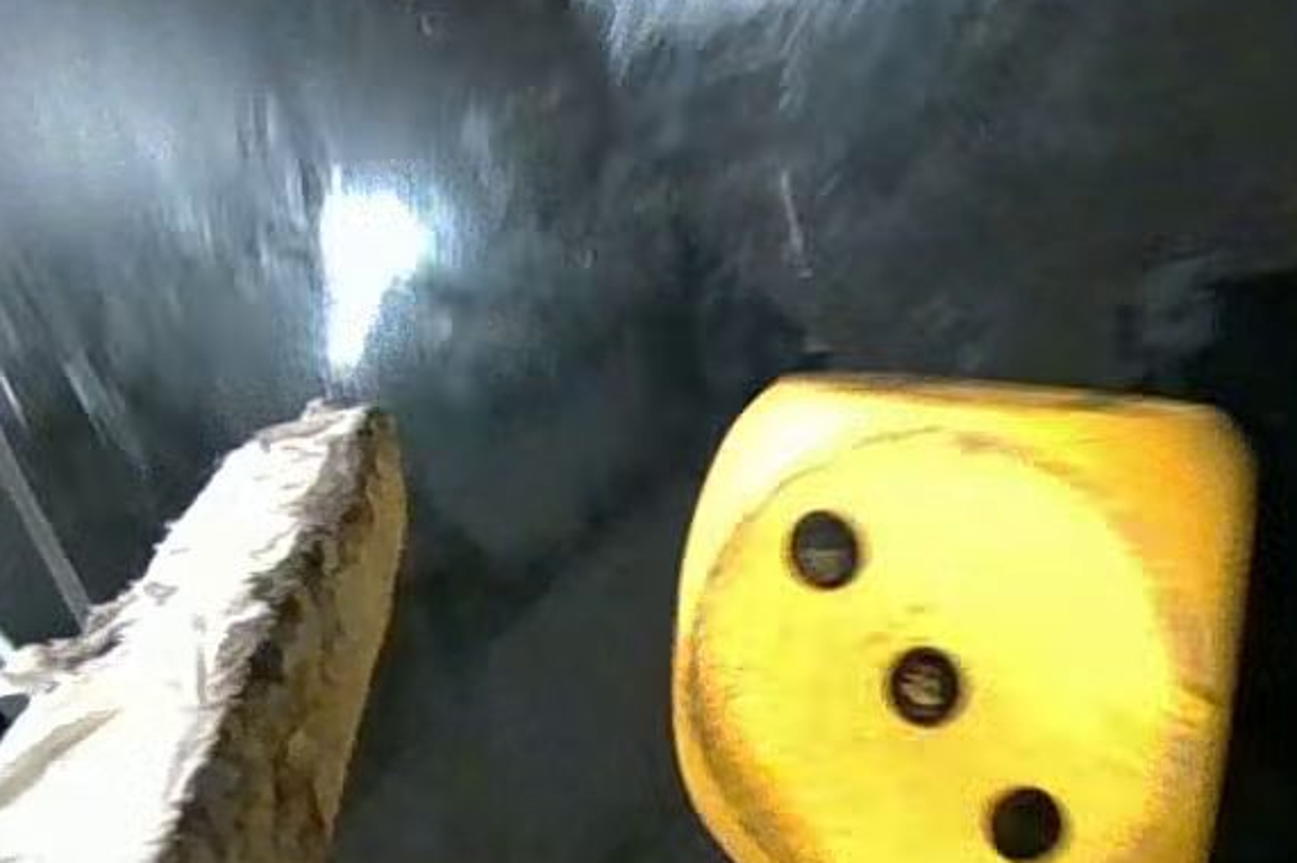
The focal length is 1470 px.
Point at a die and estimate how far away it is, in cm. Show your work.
Pixel: (964, 664)
Endpoints: (676, 636), (1232, 696)
Span in pixels = sqrt((1232 - 676)^2 + (696 - 636)^2) = 559 px
True span ≈ 4.7 cm
Depth = focal length * true span / span in pixels = 1470 * 4.7 / 559 = 12.4 cm
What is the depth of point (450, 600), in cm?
20.0
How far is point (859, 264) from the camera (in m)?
0.180
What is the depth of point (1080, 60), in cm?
17.0
